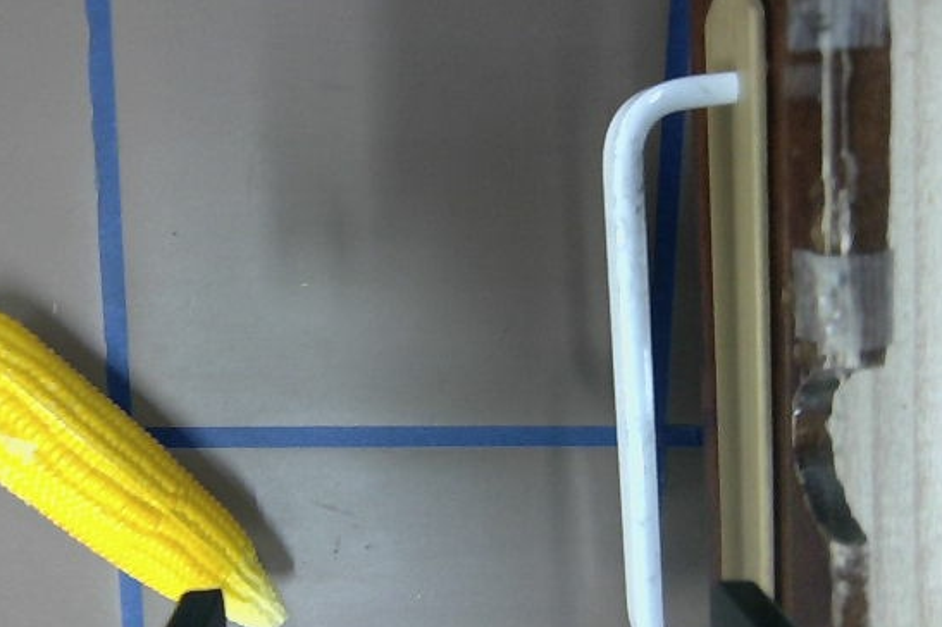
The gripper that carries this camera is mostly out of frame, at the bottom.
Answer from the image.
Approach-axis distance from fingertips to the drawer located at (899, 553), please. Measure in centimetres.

2.6 cm

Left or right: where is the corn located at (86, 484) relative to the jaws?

left

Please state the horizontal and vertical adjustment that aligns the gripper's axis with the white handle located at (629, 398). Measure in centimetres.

4.8 cm right / 3.0 cm up

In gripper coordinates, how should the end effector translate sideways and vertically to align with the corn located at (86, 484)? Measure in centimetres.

13.7 cm left / 2.6 cm down

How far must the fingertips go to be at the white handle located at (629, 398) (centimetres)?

7.9 cm

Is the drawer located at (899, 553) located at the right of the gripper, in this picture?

yes

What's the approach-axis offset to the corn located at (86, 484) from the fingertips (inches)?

5.9 in

